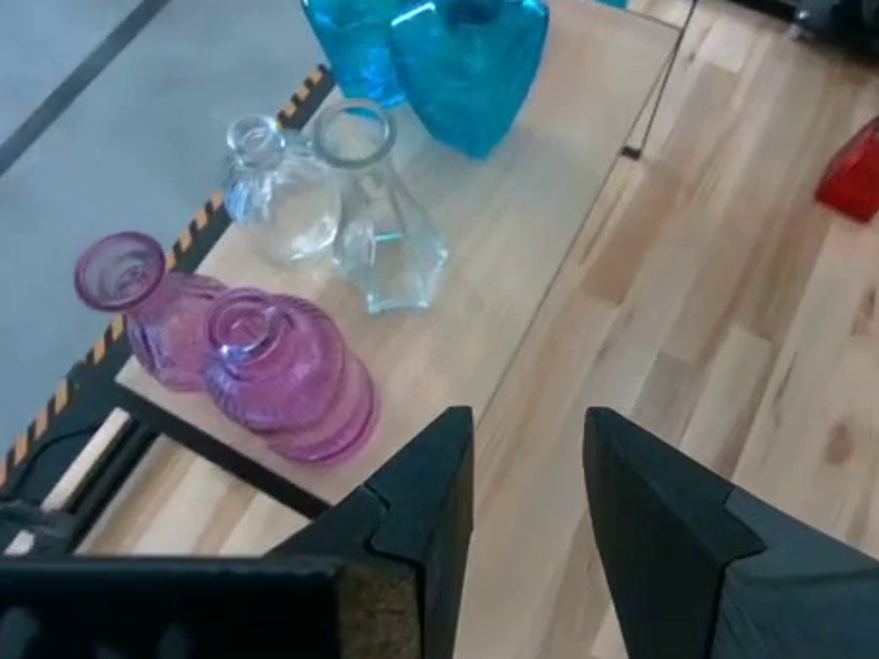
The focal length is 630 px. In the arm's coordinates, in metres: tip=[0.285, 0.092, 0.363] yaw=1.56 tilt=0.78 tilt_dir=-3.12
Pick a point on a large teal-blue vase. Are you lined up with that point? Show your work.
Large teal-blue vase: at (469, 31)
Where the gripper would land if it went straight down: (514, 570)
Error right in the picture ~ -0.020 m
Error up in the picture ~ 0.249 m
Picture right, in the arm's axes = (cos(yaw), sin(yaw)) = (cos(1.56), sin(1.56)) = (0.011, 1.000)
Picture up, in the arm's axes = (-sin(yaw), cos(yaw)) = (-1.000, 0.011)
Move = error right * picture right + error up * picture up = -0.020 * (0.011, 1.000) + 0.249 * (-1.000, 0.011) = (-0.249, -0.017) m
Goal = tip + move = (0.285, 0.092) + (-0.249, -0.017) = (0.036, 0.075) m
Distance to move = sqrt((-0.249)**2 + (-0.017)**2) = 0.250 m
Lined up (within 0.02 m)? 0.250 >= 0.02, so no
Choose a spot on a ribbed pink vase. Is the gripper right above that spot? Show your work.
Ribbed pink vase: at (290, 386)
Where the gripper would land if it went straight down: (514, 570)
Error right in the picture ~ -0.092 m
Error up in the picture ~ 0.056 m
Picture right, in the arm's axes = (cos(yaw), sin(yaw)) = (cos(1.56), sin(1.56)) = (0.011, 1.000)
Picture up, in the arm's axes = (-sin(yaw), cos(yaw)) = (-1.000, 0.011)
Move = error right * picture right + error up * picture up = -0.092 * (0.011, 1.000) + 0.056 * (-1.000, 0.011) = (-0.057, -0.091) m
Goal = tip + move = (0.285, 0.092) + (-0.057, -0.091) = (0.228, 0.001) m
Distance to move = sqrt((-0.057)**2 + (-0.091)**2) = 0.107 m
Lined up (within 0.02 m)? 0.107 >= 0.02, so no
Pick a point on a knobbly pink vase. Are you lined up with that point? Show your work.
Knobbly pink vase: at (126, 284)
Where the gripper would land if it went straight down: (514, 570)
Error right in the picture ~ -0.159 m
Error up in the picture ~ 0.094 m
Picture right, in the arm's axes = (cos(yaw), sin(yaw)) = (cos(1.56), sin(1.56)) = (0.011, 1.000)
Picture up, in the arm's axes = (-sin(yaw), cos(yaw)) = (-1.000, 0.011)
Move = error right * picture right + error up * picture up = -0.159 * (0.011, 1.000) + 0.094 * (-1.000, 0.011) = (-0.096, -0.158) m
Goal = tip + move = (0.285, 0.092) + (-0.096, -0.158) = (0.189, -0.066) m
Distance to move = sqrt((-0.096)**2 + (-0.158)**2) = 0.185 m
Lined up (within 0.02 m)? 0.185 >= 0.02, so no
